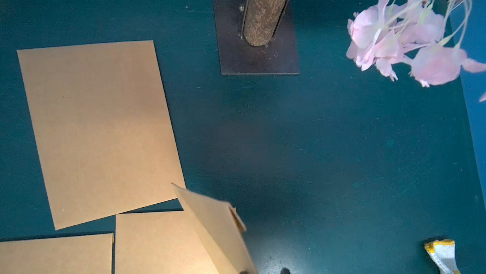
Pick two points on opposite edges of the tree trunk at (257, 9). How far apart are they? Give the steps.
Actual span ≈ 5.4 cm
Edges: (244, 7), (281, 15)
Span in pixels = √((281 - 244)² + (15 - 7)²) = 38 px
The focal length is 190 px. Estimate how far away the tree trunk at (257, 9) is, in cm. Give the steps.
Depth = focal length · actual span / span in pixels = 190 · 5.4 / 38 = 27.0 cm
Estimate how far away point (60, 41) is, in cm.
27.1
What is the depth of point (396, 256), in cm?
36.9
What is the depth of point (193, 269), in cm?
28.6
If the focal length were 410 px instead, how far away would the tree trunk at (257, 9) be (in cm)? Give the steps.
Depth = focal length · actual span / span in pixels = 410 · 5.4 / 38 = 58.3 cm
